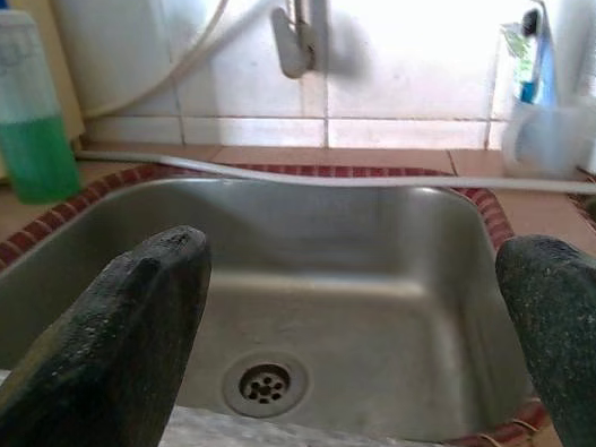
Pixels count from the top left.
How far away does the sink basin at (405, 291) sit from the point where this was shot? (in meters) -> 0.520 meters
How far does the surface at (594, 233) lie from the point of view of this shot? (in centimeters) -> 36.1 centimeters
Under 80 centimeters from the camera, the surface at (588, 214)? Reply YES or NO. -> YES
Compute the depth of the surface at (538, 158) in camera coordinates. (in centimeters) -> 42.4 centimeters
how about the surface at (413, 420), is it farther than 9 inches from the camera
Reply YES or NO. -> YES
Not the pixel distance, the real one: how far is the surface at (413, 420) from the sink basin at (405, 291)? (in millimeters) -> 157 millimeters
